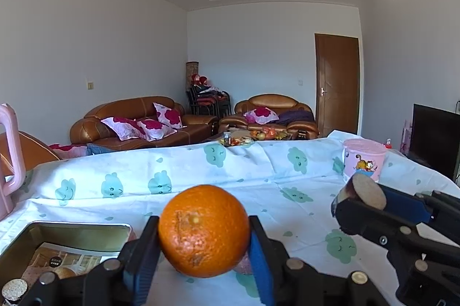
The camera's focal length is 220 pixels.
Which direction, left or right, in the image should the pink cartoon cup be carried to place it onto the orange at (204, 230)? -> Left
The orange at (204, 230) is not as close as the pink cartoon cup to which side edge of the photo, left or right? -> Right
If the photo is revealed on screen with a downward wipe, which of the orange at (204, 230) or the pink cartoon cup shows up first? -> The pink cartoon cup
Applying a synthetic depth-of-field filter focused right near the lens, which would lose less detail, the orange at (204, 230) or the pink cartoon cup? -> The orange
